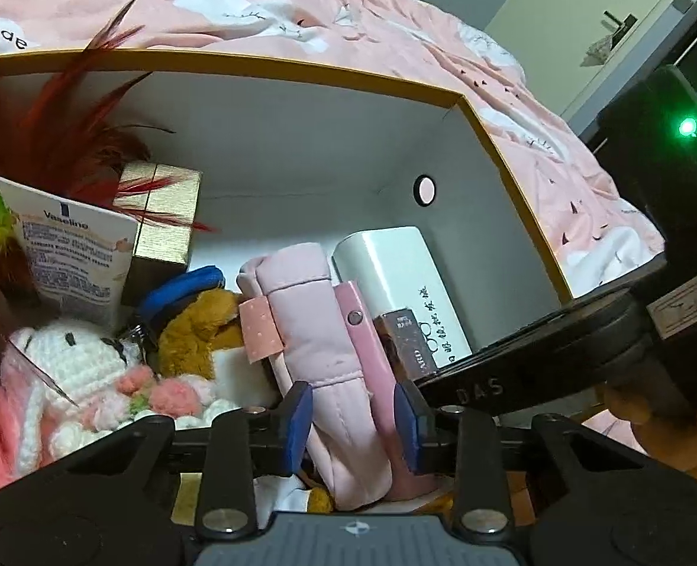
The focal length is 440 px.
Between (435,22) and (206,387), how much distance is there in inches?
44.70

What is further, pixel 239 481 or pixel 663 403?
pixel 663 403

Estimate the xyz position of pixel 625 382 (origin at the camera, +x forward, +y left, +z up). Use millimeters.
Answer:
(140, -104, -37)

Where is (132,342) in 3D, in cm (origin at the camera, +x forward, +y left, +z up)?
(18.4, 9.9, -2.7)

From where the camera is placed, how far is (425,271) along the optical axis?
0.299 meters

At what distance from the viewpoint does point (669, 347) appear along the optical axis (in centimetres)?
11.7

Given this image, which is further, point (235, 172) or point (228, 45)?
point (228, 45)

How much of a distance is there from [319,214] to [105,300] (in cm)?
17.3

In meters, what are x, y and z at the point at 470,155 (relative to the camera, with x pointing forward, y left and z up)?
(0.278, -0.081, 0.085)

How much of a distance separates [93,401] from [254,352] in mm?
67

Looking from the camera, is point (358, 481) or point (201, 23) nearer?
point (358, 481)

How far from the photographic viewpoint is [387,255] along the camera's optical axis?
0.293 meters

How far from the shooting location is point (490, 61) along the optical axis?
100.0 cm

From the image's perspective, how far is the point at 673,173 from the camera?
0.101 meters

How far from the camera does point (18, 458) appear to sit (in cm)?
10.8

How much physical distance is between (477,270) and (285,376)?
0.167 m

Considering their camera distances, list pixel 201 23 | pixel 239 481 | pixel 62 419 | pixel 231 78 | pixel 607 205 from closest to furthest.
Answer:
pixel 239 481, pixel 62 419, pixel 231 78, pixel 201 23, pixel 607 205

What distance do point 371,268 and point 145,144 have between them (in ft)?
0.529

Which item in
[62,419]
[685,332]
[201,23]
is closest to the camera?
[685,332]

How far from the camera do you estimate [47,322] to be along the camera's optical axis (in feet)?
0.542

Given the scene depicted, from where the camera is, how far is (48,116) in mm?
159

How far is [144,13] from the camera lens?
1.186 feet

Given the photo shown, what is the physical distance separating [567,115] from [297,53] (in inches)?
77.87
